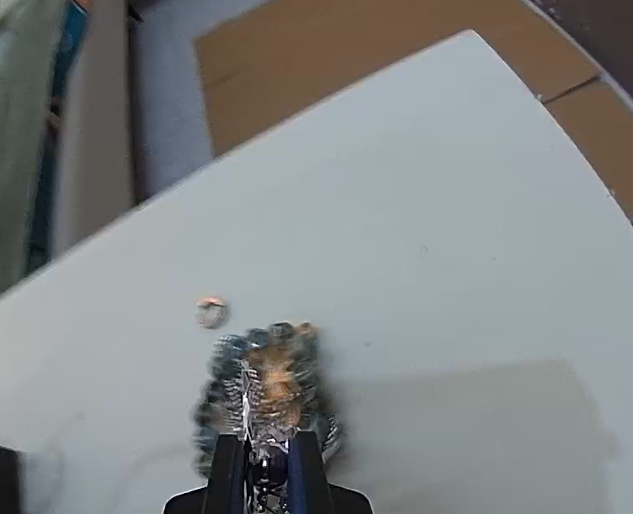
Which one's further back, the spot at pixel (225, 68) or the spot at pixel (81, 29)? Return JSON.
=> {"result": "spot at pixel (225, 68)"}
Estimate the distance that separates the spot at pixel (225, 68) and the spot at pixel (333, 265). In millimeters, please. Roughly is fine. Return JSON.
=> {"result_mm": 1032}
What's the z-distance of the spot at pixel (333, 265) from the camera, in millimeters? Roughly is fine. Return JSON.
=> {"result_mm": 205}
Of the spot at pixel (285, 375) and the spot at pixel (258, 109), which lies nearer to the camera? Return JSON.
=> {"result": "spot at pixel (285, 375)"}
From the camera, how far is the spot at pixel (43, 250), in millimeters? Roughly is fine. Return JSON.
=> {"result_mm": 584}
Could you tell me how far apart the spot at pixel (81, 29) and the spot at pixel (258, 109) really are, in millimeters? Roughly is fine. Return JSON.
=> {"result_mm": 429}
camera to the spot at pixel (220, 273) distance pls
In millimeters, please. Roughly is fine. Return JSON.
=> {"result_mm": 227}
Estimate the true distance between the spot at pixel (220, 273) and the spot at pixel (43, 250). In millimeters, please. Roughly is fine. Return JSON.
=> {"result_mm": 463}
